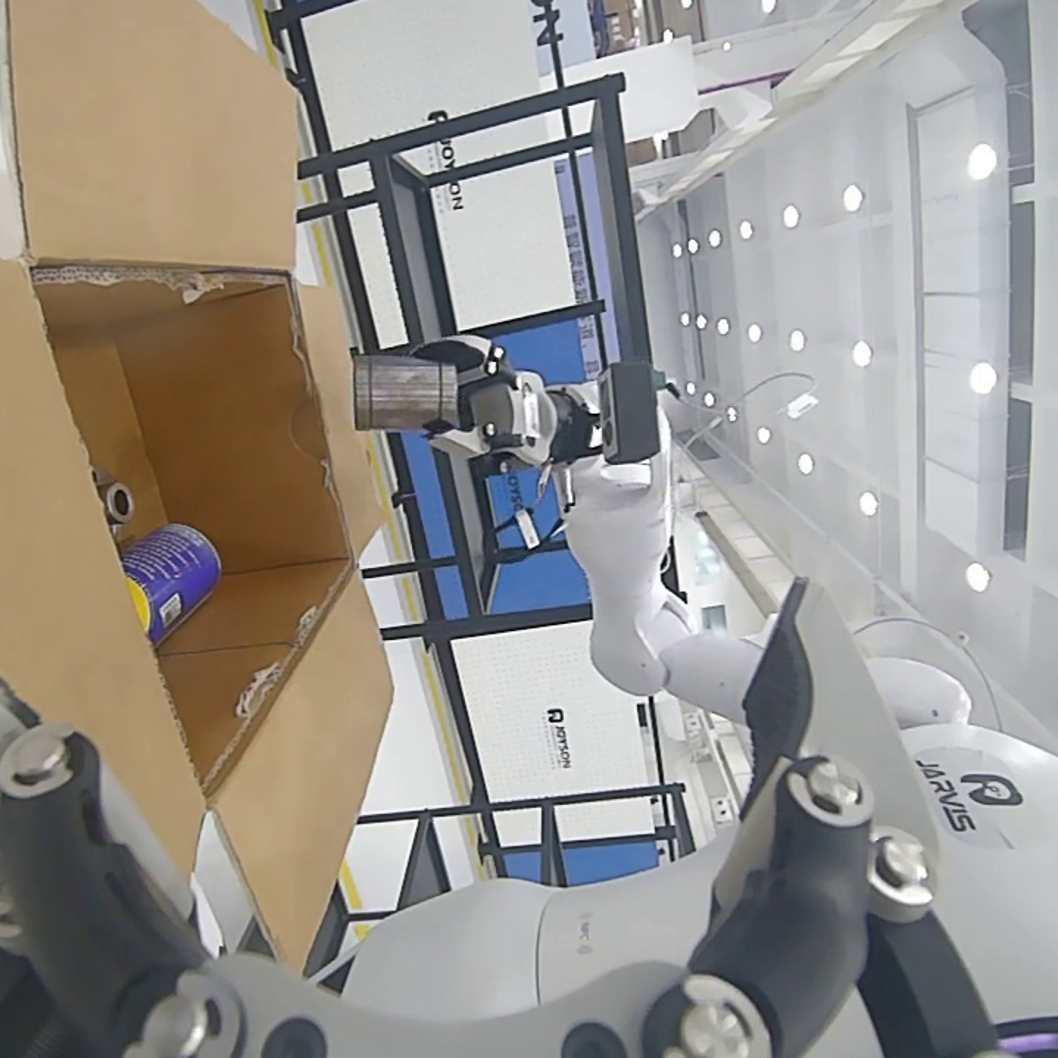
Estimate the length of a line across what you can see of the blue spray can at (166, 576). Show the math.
Real size ≈ 6.0 cm
Edges: (135, 543), (196, 608)
Size in pixels = √((196 - 135)² + (608 - 543)²) = 89 px
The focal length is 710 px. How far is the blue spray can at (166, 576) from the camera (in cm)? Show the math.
Depth = focal length × real size / size in pixels = 710 × 6.0 / 89 = 47.9 cm
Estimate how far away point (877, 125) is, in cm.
463.3
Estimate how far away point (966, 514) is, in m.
4.68
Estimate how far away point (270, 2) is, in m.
2.86
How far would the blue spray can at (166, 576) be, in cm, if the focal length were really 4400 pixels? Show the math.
Depth = focal length × real size / size in pixels = 4400 × 6.0 / 89 = 296.6 cm
